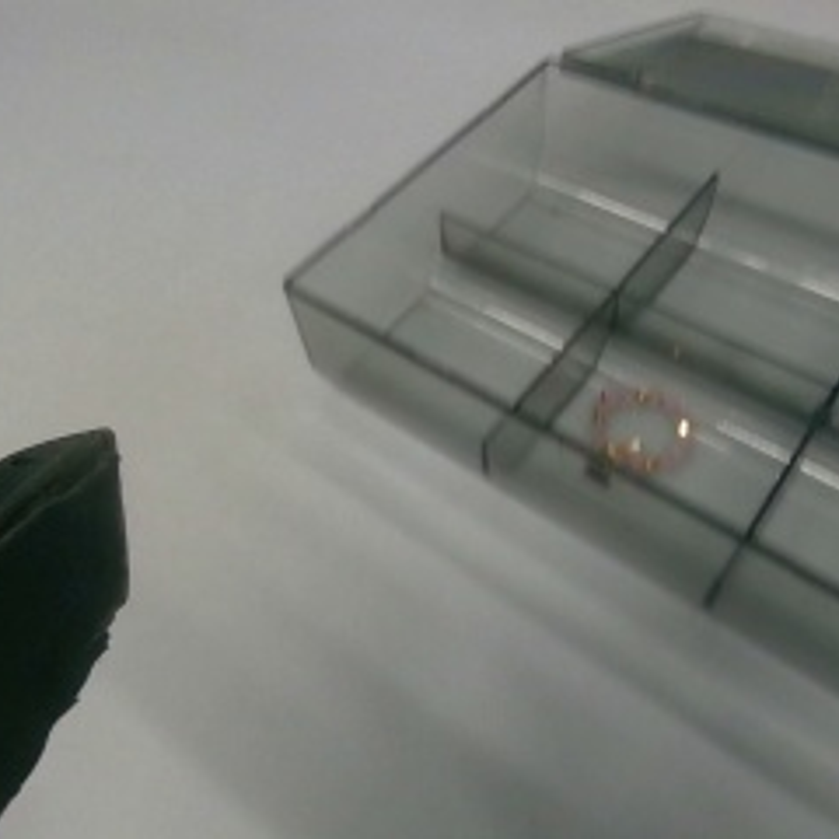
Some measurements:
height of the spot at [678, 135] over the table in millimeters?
approximately 31 mm

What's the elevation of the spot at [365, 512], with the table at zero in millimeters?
approximately 0 mm

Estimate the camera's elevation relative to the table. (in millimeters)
approximately 174 mm

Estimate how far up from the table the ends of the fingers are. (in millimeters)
approximately 78 mm

